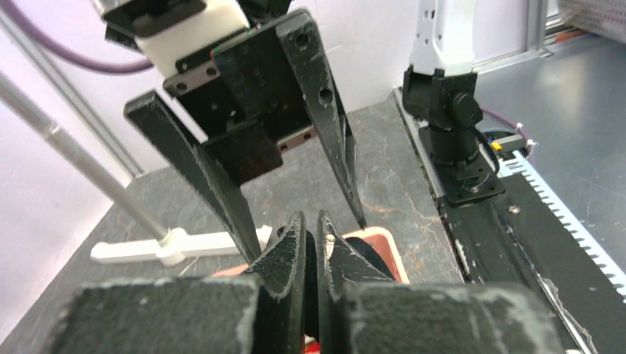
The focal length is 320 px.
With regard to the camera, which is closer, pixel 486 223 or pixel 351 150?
pixel 351 150

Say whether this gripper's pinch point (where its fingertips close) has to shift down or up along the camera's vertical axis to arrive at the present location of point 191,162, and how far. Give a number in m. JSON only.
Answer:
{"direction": "up", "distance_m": 0.028}

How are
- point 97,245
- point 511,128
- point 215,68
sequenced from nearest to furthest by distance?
point 215,68 < point 511,128 < point 97,245

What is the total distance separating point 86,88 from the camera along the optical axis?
29.67 inches

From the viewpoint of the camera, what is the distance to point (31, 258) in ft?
1.97

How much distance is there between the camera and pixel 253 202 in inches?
22.79

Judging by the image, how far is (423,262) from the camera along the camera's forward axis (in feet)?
1.22

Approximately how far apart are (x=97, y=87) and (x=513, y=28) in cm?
93.9

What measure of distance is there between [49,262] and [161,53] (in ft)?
2.23

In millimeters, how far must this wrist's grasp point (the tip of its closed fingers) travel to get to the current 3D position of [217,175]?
81

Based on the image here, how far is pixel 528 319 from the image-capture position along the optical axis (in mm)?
31

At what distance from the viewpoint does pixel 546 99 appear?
1.713 feet

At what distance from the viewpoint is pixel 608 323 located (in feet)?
0.87

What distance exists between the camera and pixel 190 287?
0.03 metres

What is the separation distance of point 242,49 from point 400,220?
32.5 cm

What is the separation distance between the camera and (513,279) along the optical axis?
1.053ft

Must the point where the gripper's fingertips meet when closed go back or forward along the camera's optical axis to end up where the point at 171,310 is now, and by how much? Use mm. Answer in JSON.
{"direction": "back", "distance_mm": 118}

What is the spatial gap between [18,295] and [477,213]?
773 mm

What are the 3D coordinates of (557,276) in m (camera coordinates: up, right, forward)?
(-0.096, 0.232, 0.306)

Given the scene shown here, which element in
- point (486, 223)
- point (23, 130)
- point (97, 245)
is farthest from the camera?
point (23, 130)

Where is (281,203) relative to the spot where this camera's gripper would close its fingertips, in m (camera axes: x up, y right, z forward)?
(-0.026, -0.060, 0.398)

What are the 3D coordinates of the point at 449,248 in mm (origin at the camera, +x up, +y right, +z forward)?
(-82, 154, 373)

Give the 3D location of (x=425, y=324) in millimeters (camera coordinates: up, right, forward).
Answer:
(-14, 10, 30)

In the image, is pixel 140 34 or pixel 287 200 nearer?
pixel 140 34

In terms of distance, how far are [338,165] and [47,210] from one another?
0.74 metres

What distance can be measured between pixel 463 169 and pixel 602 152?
0.545ft
